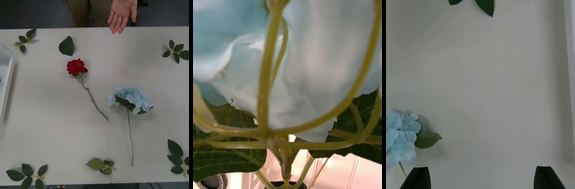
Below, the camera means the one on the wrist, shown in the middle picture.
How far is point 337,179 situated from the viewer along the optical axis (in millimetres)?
288

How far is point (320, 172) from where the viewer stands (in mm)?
293

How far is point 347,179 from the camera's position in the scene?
11.18 inches

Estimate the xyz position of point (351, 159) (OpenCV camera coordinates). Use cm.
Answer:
(10.0, 10.2, 27.5)

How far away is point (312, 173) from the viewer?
0.973ft

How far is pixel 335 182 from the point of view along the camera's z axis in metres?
0.290

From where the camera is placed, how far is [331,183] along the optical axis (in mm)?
292

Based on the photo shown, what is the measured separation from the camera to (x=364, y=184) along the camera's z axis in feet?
0.915

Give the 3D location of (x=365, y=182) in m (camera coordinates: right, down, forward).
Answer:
(0.125, 0.141, 0.277)

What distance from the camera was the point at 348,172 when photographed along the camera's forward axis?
28.1 cm

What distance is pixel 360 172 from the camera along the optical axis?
0.276 metres
